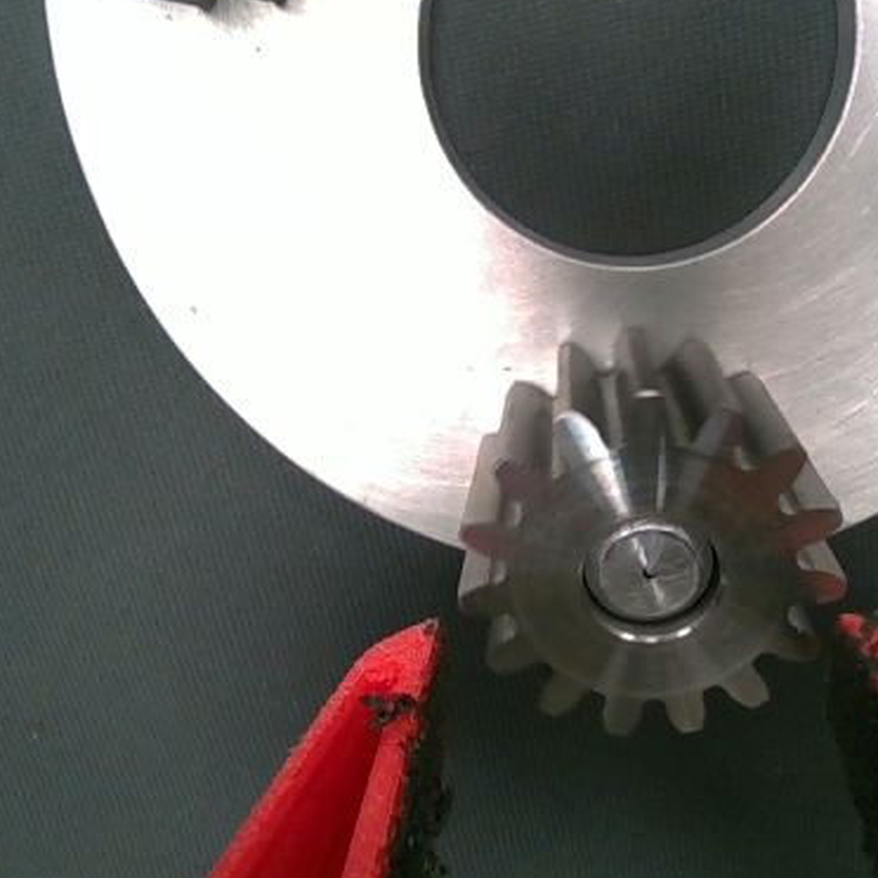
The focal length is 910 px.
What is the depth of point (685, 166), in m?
0.114
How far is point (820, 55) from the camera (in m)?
0.110
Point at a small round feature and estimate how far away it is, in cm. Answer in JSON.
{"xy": [650, 572], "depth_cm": 9.3}
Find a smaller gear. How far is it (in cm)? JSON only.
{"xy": [650, 522], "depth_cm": 9.2}
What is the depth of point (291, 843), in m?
0.069
